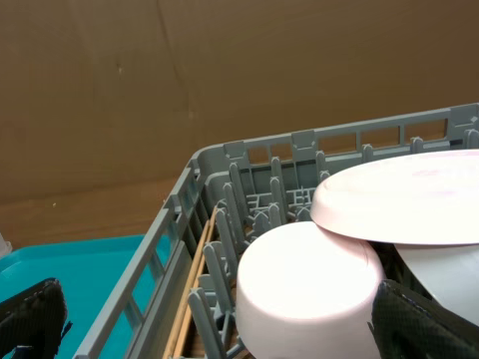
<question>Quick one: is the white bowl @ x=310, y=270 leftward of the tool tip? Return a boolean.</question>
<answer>false</answer>
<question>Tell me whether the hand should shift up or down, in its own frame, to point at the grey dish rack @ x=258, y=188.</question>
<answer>down</answer>
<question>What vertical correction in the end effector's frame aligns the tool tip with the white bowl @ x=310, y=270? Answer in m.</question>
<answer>down by 0.070 m</answer>
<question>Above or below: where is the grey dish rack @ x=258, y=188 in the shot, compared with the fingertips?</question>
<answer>above</answer>
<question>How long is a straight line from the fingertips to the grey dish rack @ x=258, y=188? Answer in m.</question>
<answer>approx. 0.385 m</answer>
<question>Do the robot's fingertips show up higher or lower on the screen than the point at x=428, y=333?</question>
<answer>higher</answer>
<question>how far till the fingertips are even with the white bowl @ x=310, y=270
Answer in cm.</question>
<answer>approx. 9.4 cm</answer>
